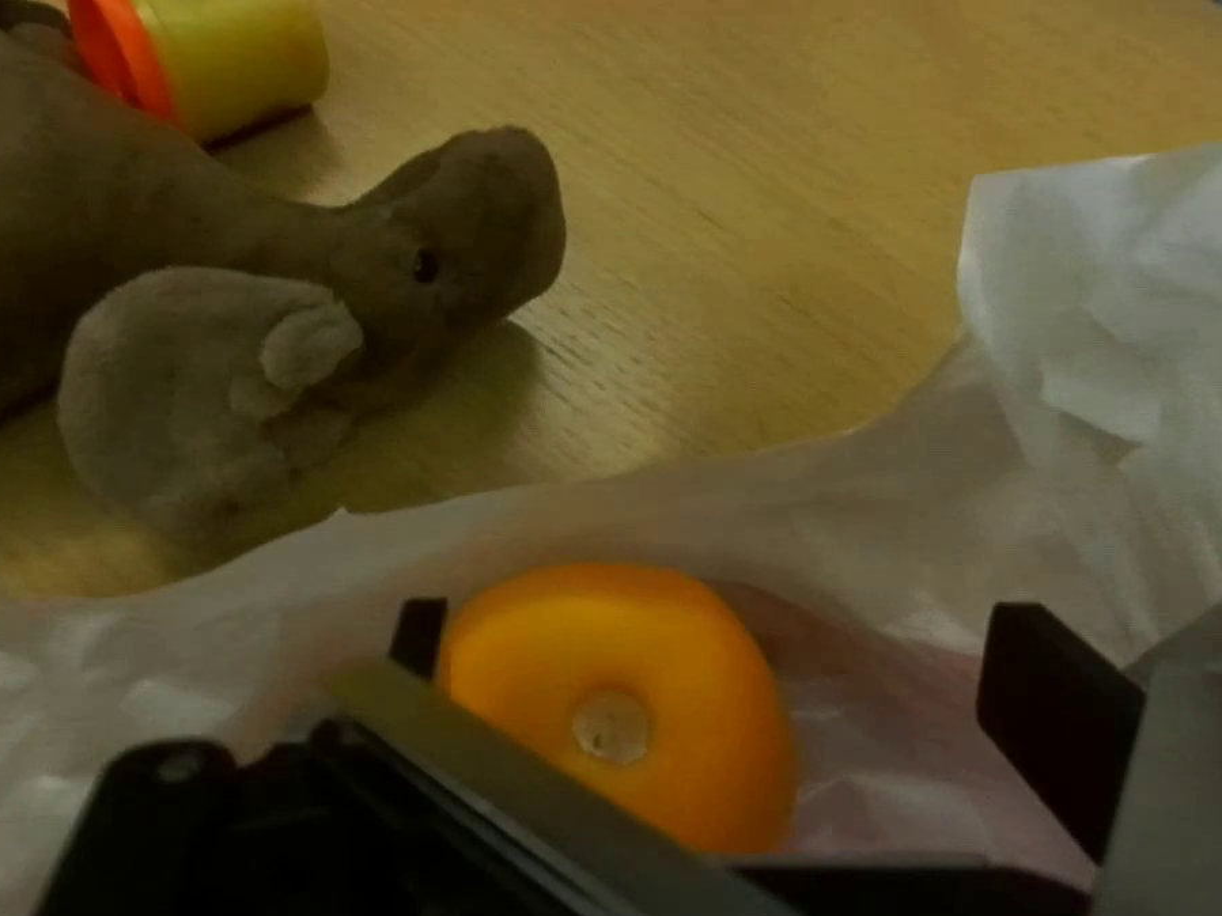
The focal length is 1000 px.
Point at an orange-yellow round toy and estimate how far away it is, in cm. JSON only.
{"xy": [658, 678], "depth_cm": 17.7}
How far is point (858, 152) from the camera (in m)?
0.31
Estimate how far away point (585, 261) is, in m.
0.29
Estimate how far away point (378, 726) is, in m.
0.11
